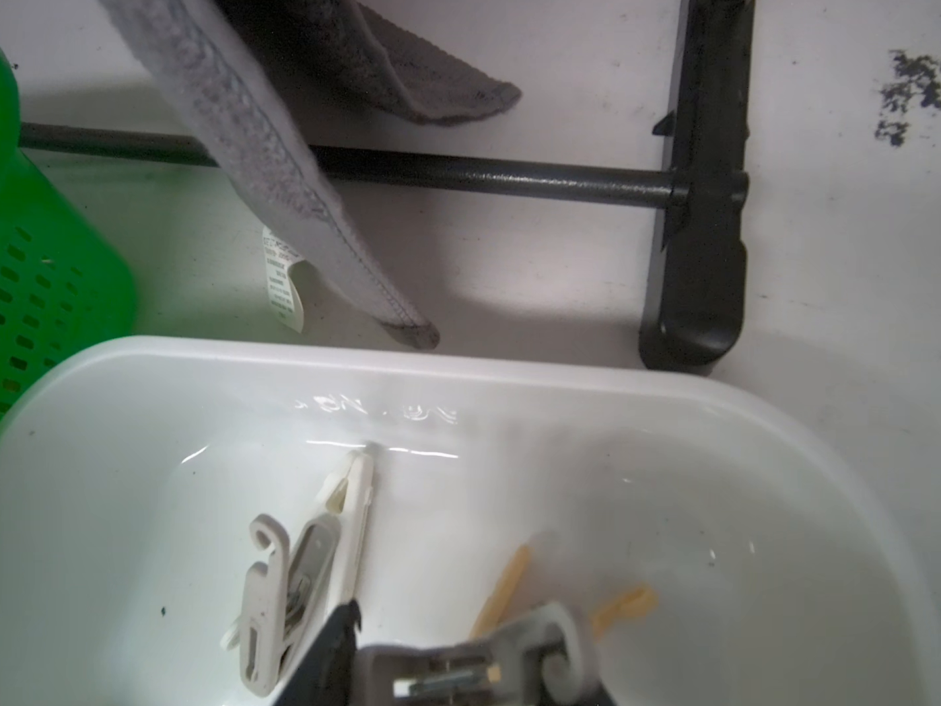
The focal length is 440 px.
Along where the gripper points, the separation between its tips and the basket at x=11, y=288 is 0.08 m.
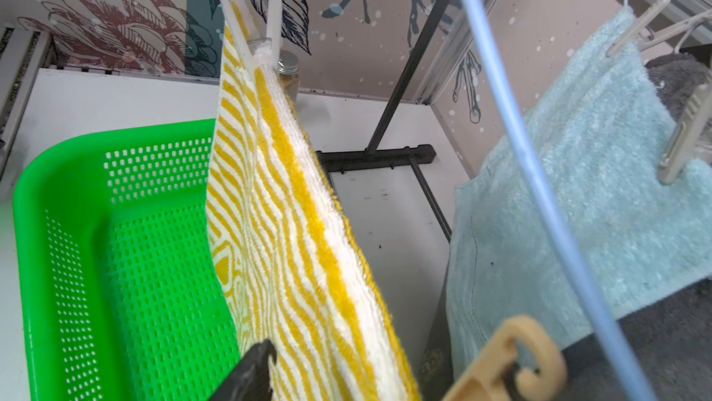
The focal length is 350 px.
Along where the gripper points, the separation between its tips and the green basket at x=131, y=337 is 0.17 m.
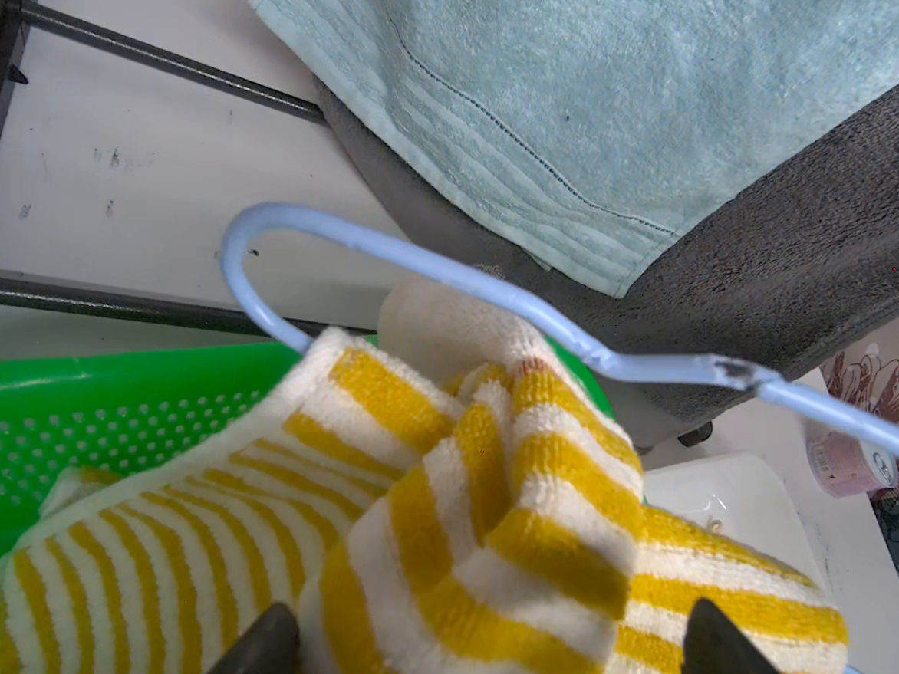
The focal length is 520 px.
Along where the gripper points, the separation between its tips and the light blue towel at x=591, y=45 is 0.23 m.
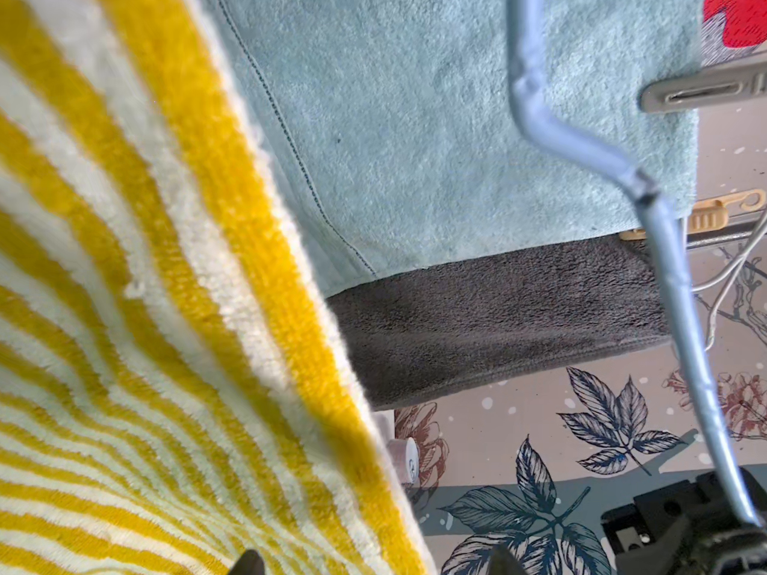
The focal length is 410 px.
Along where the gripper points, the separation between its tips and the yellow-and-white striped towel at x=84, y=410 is 0.04 m.
